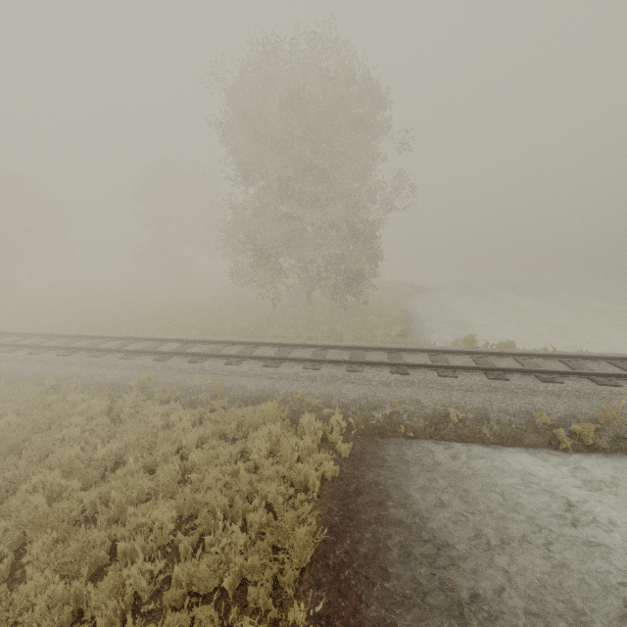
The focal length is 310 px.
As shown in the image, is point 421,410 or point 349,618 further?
point 421,410

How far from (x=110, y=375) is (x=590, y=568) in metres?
12.5

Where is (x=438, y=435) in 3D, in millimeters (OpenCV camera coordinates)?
(3054, 2982, 7664)

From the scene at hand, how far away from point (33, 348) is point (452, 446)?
15769 mm

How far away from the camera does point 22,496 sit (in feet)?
18.5

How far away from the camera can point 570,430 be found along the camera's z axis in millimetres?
7398

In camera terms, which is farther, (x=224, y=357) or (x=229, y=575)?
(x=224, y=357)

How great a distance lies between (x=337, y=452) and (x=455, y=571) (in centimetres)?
308

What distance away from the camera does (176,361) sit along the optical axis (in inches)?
444

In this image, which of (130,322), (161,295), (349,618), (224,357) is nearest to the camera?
(349,618)

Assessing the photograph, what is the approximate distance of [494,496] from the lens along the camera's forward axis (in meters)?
6.00

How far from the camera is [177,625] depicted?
351 centimetres

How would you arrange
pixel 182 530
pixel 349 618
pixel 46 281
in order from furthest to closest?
pixel 46 281 > pixel 182 530 > pixel 349 618

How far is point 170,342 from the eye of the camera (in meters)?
13.3

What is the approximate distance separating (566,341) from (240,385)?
16.5m

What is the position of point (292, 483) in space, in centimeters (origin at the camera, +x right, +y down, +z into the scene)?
(-42, 340, 626)

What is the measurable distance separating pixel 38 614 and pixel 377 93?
2121 cm

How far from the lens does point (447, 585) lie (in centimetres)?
441

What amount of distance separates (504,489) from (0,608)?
7818mm

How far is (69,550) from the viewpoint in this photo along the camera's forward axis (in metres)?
4.32

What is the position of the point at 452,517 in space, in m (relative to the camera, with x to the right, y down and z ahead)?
(2.44, 3.59, 5.51)

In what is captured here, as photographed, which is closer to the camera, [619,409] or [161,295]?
[619,409]
